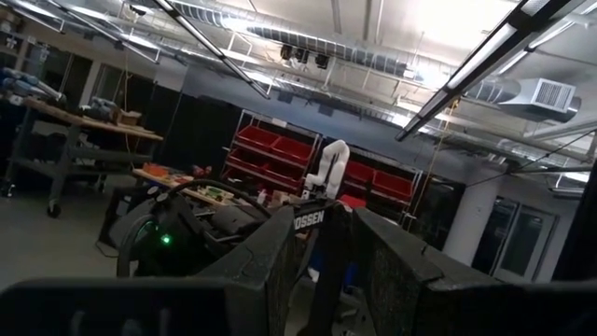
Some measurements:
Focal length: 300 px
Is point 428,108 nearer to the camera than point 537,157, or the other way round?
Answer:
Looks like point 428,108.
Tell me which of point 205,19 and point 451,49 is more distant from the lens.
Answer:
Point 205,19, by depth.
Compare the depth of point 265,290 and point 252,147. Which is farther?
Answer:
It would be point 252,147.
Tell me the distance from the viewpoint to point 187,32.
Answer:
Somewhere near 4.34 meters.
